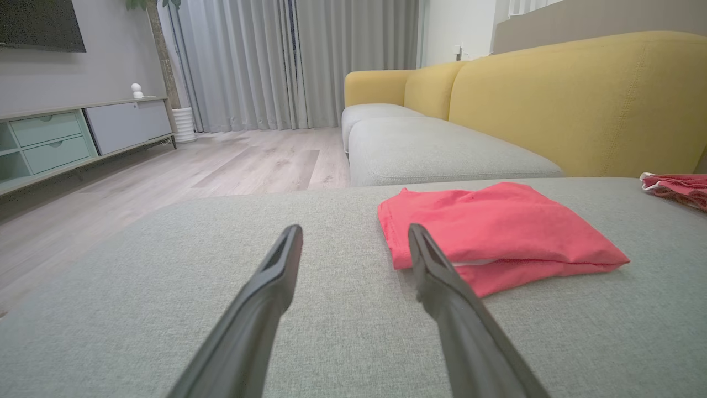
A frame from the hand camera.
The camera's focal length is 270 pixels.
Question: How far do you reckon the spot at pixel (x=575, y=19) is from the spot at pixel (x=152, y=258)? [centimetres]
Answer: Approximately 160.6 cm

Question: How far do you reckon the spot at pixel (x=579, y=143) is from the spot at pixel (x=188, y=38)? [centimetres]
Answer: Approximately 413.0 cm

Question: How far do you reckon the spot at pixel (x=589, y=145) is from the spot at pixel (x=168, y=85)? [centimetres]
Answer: Approximately 355.7 cm

